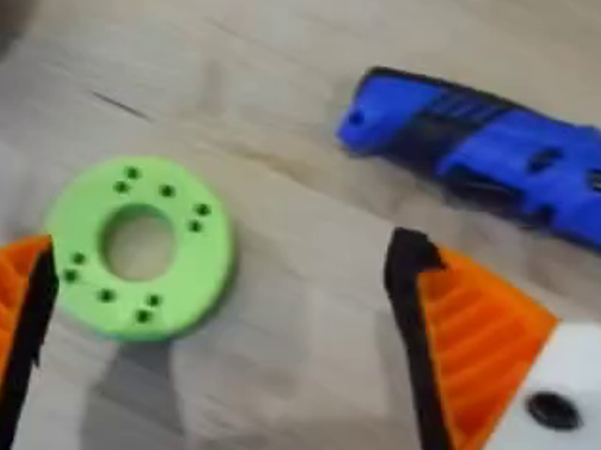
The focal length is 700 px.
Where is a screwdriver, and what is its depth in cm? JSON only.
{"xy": [542, 168], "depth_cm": 30.9}
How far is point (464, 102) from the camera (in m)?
0.32
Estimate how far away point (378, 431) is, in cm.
31.5
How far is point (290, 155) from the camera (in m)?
0.35
